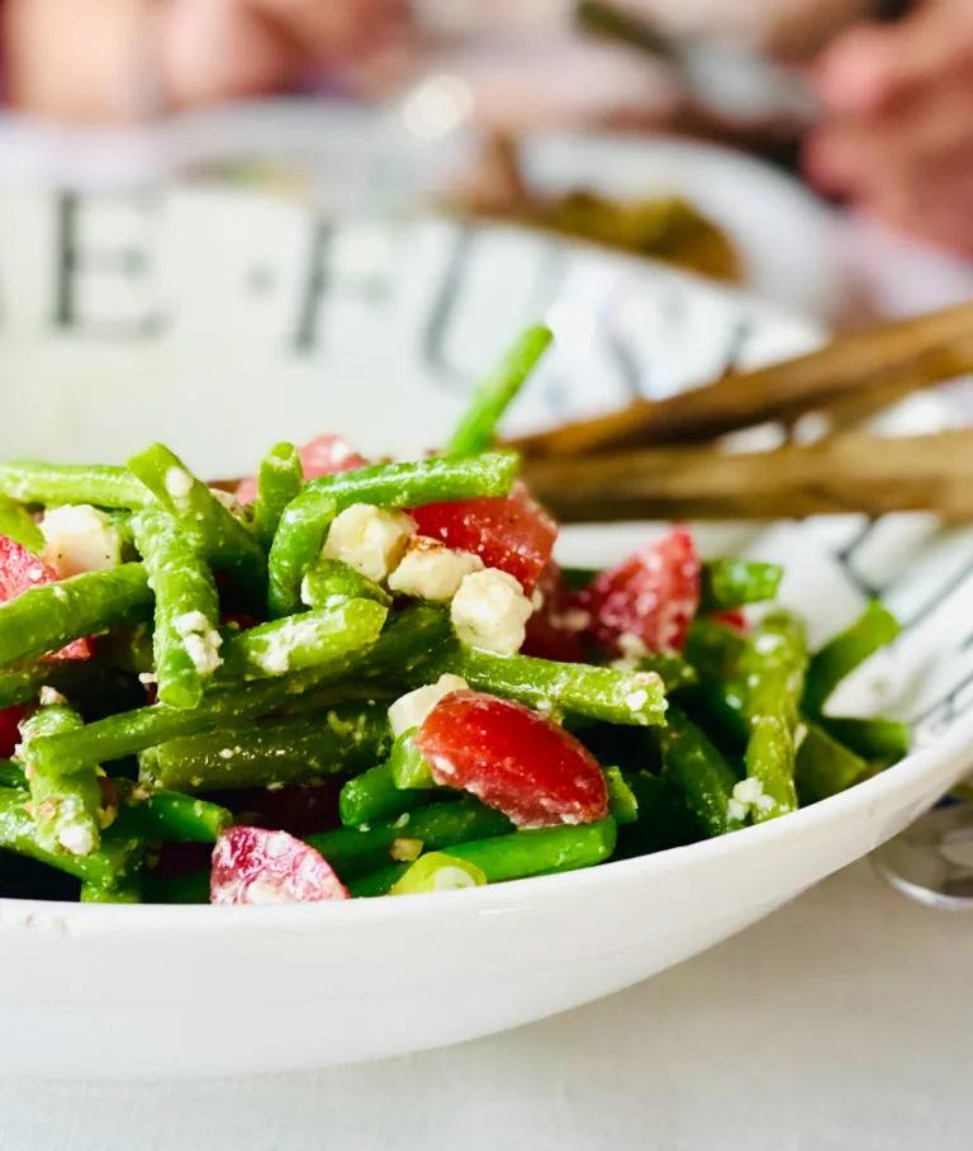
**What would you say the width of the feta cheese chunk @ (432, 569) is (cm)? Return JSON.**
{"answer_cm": 1}

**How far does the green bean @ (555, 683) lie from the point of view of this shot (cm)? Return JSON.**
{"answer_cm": 32}

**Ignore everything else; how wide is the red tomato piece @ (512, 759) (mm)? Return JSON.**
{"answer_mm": 16}

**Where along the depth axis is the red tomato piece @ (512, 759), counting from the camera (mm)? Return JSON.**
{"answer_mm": 304}

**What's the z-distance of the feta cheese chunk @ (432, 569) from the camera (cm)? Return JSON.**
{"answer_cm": 32}

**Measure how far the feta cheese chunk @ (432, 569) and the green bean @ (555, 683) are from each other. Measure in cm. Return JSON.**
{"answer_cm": 3}

